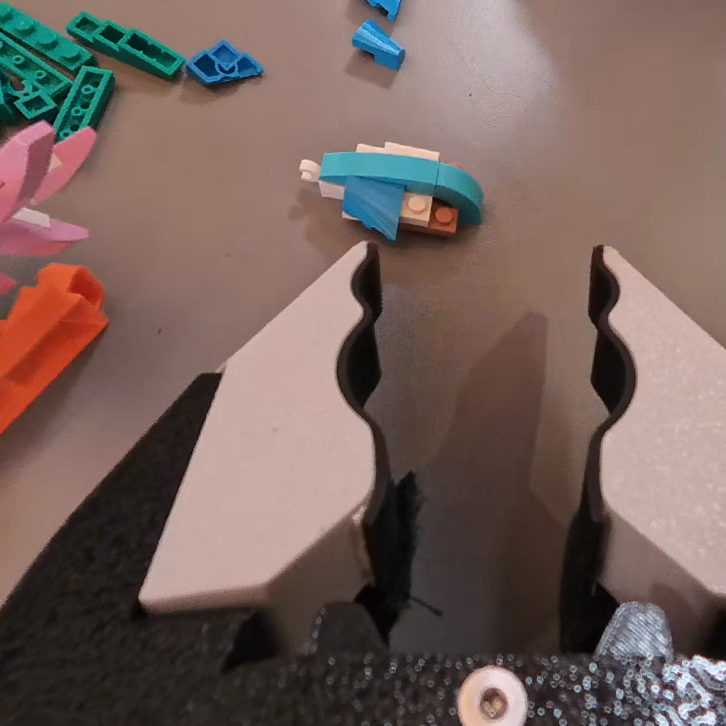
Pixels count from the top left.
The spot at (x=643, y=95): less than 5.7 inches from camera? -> no
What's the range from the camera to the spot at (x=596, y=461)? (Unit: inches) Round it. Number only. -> 3
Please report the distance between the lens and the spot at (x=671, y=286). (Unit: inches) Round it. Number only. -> 6
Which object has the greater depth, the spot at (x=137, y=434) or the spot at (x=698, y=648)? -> spot at (x=137, y=434)
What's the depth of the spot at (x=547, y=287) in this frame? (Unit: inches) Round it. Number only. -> 6
